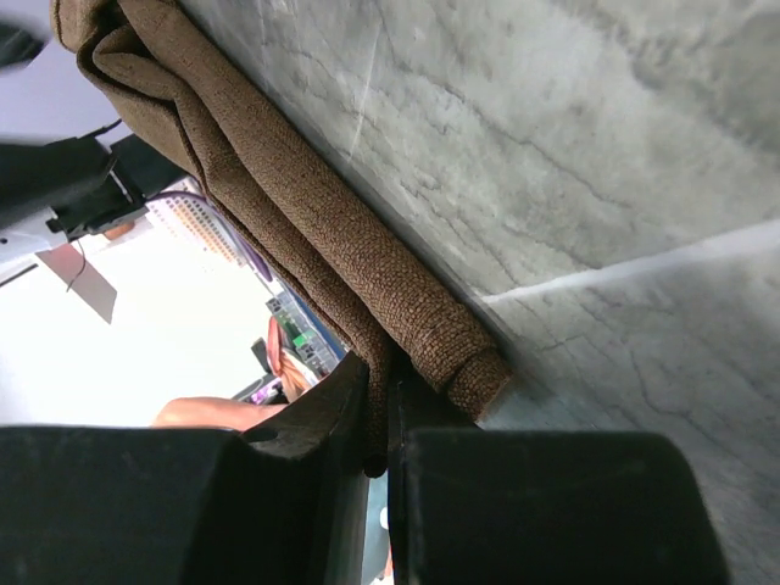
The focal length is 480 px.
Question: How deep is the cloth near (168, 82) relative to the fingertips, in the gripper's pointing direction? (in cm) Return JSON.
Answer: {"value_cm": 6.4}

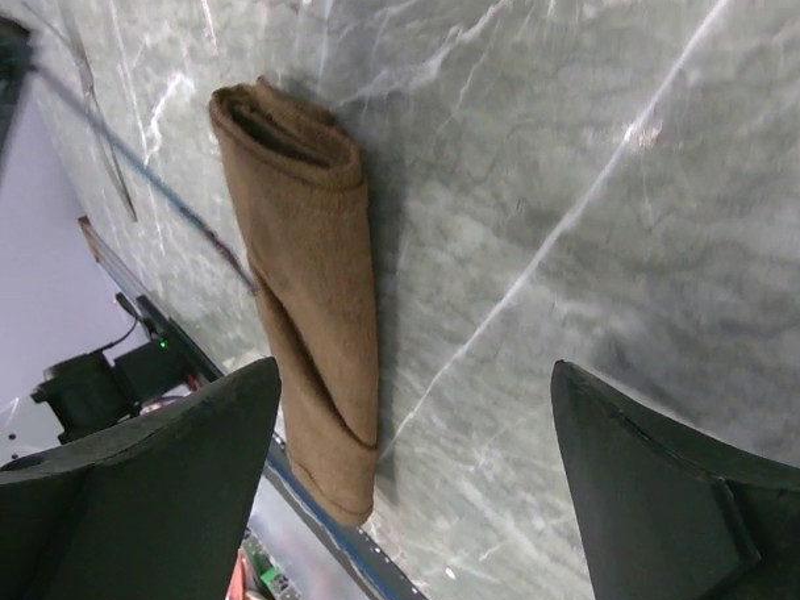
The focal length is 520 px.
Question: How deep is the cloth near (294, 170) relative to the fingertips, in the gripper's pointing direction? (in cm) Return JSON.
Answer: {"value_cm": 7.0}

